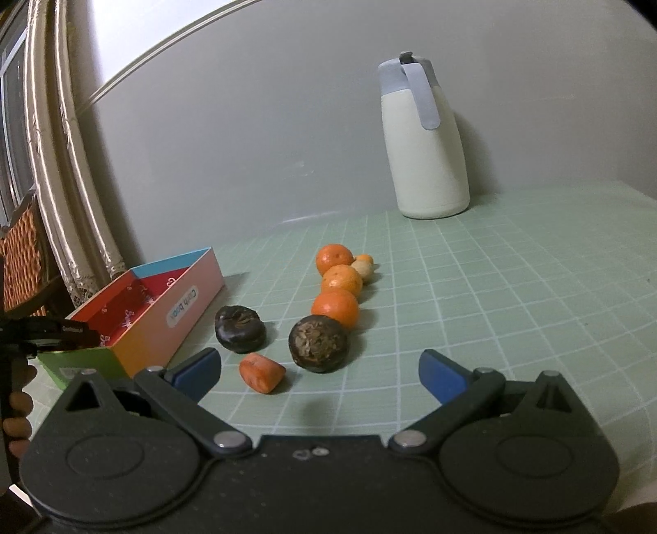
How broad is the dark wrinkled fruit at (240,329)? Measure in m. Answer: 0.049
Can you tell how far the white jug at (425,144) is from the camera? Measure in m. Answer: 0.419
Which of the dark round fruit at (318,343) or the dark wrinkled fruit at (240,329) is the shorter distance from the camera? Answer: dark round fruit
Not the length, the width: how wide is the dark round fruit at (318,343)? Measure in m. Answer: 0.045
